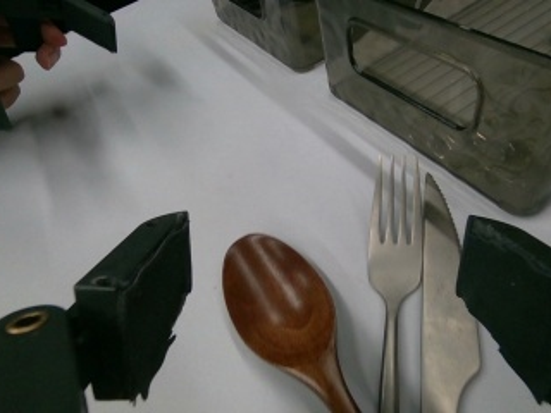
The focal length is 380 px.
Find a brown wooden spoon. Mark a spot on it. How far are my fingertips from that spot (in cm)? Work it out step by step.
Where the fingertips would meet: pixel (316, 228), depth ≈ 11.2 cm
Brown wooden spoon: pixel (281, 302), depth ≈ 14.9 cm
Ahead = object depth - fingertip depth = 14.9 - 11.2 = 3.7 cm
Right of the fingertips ≈ -1.1 cm
Down from the fingertips ≈ 3.2 cm
Distance = sqrt(ahead^2 + right^2 + down^2) = sqrt(3.7^2 + (-1.1)^2 + 3.2^2) = 5.0 cm
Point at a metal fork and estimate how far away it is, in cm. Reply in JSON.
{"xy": [395, 233], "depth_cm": 17.6}
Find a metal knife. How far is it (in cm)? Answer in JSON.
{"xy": [443, 291], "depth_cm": 15.2}
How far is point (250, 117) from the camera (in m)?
0.257
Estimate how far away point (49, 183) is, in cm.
26.6
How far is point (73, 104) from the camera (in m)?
0.330
